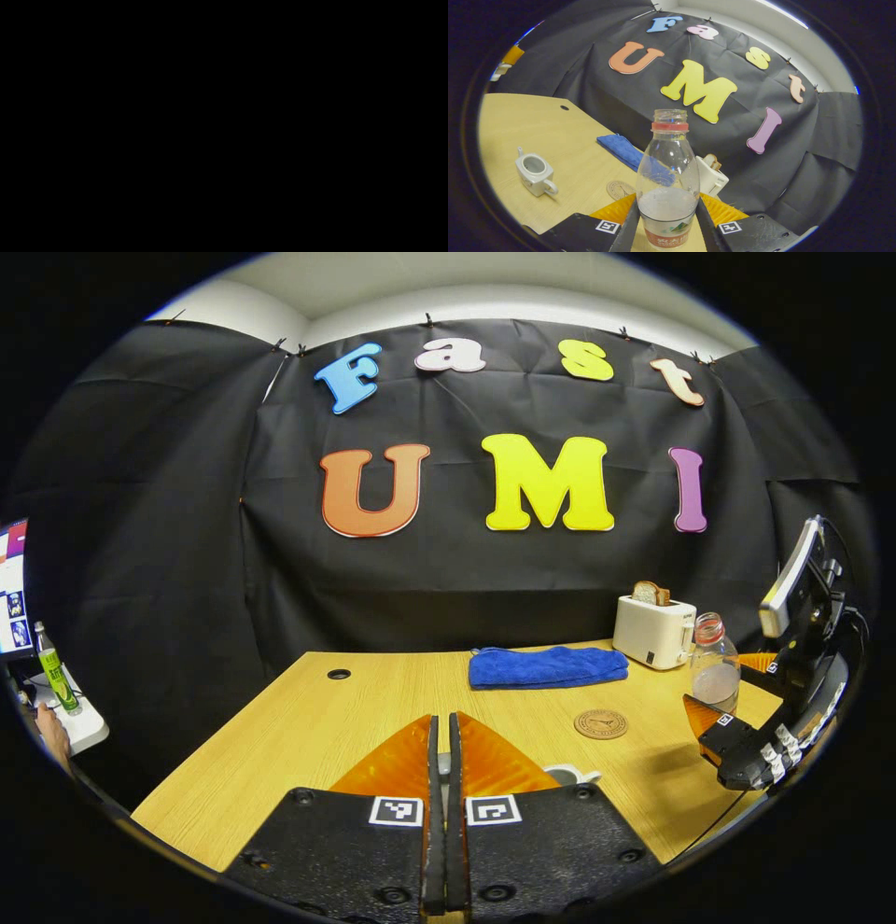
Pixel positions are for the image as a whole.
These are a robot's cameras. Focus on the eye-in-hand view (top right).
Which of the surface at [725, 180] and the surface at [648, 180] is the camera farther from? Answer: surface at [725, 180]
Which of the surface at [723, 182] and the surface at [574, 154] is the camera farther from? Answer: surface at [723, 182]
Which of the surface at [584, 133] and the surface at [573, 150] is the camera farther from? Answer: surface at [584, 133]
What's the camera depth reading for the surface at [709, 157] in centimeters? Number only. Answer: 55.6
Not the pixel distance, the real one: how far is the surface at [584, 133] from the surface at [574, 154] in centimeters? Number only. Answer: 20.0
